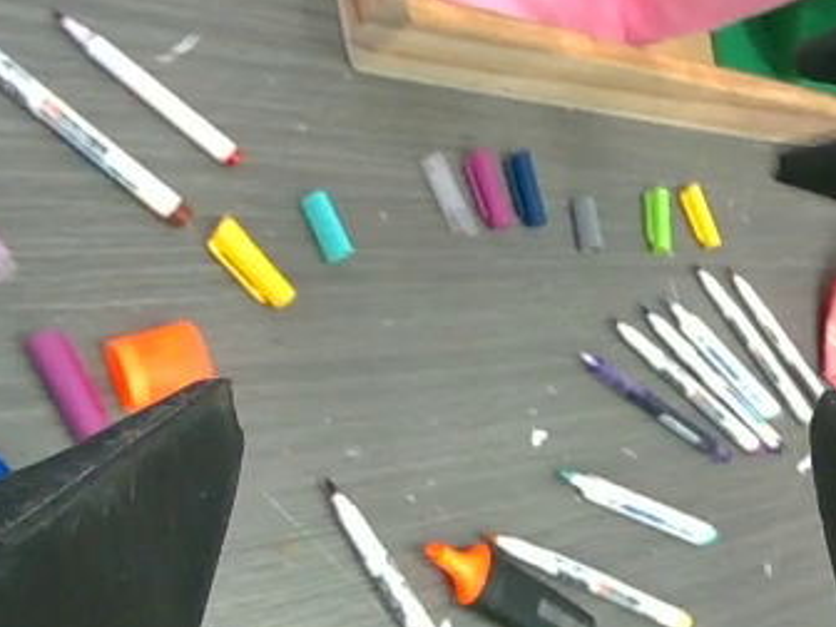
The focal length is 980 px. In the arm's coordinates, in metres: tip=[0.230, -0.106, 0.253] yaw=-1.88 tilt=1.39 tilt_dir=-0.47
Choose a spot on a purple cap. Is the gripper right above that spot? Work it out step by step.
Purple cap: pixel (48, 347)
Where the gripper would land: (41, 583)
Error right in the picture ≈ -0.016 m
Error up in the picture ≈ 0.075 m
Picture right, in the arm's axes = (cos(yaw), sin(yaw)) = (cos(-1.88), sin(-1.88)) = (-0.304, -0.953)
Picture up, in the arm's axes = (-sin(yaw), cos(yaw)) = (0.953, -0.304)
Move = error right · picture right + error up · picture up = -0.016 · (-0.304, -0.953) + 0.075 · (0.953, -0.304) = (0.076, -0.008) m
Goal = tip + move = (0.230, -0.106) + (0.076, -0.008) = (0.306, -0.114) m
Length of the move = √(0.076² + (-0.008)²) = 0.076 m
Lined up (within 0.02 m)? 0.076 ≥ 0.02, so no
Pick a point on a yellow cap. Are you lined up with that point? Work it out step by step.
Yellow cap: pixel (230, 242)
Where the gripper would land: (41, 583)
Error right in the picture ≈ 0.040 m
Error up in the picture ≈ 0.135 m
Picture right, in the arm's axes = (cos(yaw), sin(yaw)) = (cos(-1.88), sin(-1.88)) = (-0.304, -0.953)
Picture up, in the arm's axes = (-sin(yaw), cos(yaw)) = (0.953, -0.304)
Move = error right · picture right + error up · picture up = 0.040 · (-0.304, -0.953) + 0.135 · (0.953, -0.304) = (0.116, -0.079) m
Goal = tip + move = (0.230, -0.106) + (0.116, -0.079) = (0.346, -0.185) m
Length of the move = √(0.116² + (-0.079)²) = 0.140 m
Lined up (within 0.02 m)? 0.140 ≥ 0.02, so no
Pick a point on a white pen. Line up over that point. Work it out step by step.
White pen: pixel (379, 566)
Where the gripper would land: (41, 583)
Error right in the picture ≈ 0.124 m
Error up in the picture ≈ 0.021 m
Picture right, in the arm's axes = (cos(yaw), sin(yaw)) = (cos(-1.88), sin(-1.88)) = (-0.304, -0.953)
Picture up, in the arm's axes = (-sin(yaw), cos(yaw)) = (0.953, -0.304)
Move = error right · picture right + error up · picture up = 0.124 · (-0.304, -0.953) + 0.021 · (0.953, -0.304) = (-0.018, -0.125) m
Goal = tip + move = (0.230, -0.106) + (-0.018, -0.125) = (0.212, -0.231) m
Length of the move = √((-0.018)² + (-0.125)²) = 0.126 m
Lined up before moving (within 0.02 m)? 0.126 ≥ 0.02, so no
